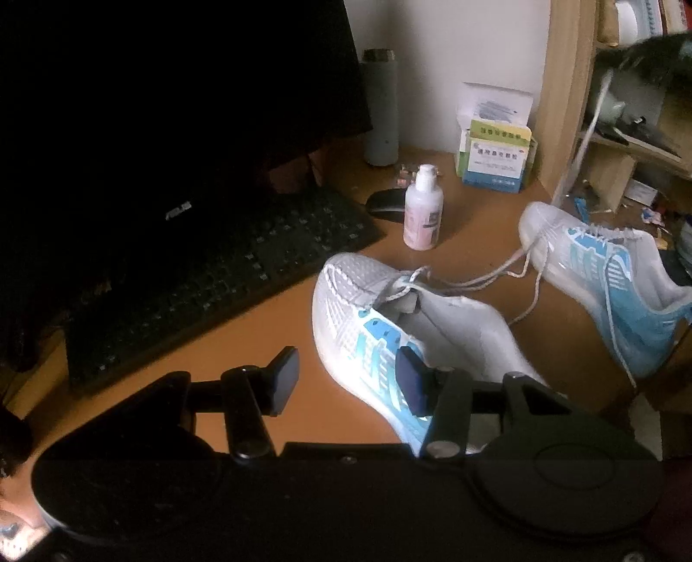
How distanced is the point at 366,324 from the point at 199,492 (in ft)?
0.68

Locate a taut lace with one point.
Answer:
(584, 143)

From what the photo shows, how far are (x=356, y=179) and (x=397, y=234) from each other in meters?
0.16

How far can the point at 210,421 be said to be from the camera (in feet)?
0.85

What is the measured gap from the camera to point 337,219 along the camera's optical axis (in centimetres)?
41.5

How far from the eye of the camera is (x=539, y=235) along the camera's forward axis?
0.34m

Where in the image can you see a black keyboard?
(216, 268)

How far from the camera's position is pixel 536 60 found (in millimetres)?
412

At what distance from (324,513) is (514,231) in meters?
0.46

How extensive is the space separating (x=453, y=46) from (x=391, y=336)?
0.53 meters

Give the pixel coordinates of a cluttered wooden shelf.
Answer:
[562,108]

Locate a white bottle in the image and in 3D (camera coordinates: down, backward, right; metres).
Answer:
(423,212), at (-0.077, -0.355, 0.086)

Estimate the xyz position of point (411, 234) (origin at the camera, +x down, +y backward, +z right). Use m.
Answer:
(-0.056, -0.384, 0.078)

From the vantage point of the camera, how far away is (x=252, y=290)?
1.131 feet

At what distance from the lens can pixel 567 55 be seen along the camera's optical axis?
324 millimetres

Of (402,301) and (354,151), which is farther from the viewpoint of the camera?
(354,151)

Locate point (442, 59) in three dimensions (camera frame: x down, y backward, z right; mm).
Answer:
(-398, -466, 172)

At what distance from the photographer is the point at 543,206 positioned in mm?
358

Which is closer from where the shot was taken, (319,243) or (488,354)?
(488,354)

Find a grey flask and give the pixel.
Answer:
[381,108]

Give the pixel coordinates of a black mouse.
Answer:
(385, 205)

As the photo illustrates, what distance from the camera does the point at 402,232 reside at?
423mm

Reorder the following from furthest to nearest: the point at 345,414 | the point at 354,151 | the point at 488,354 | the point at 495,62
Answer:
the point at 354,151
the point at 495,62
the point at 345,414
the point at 488,354
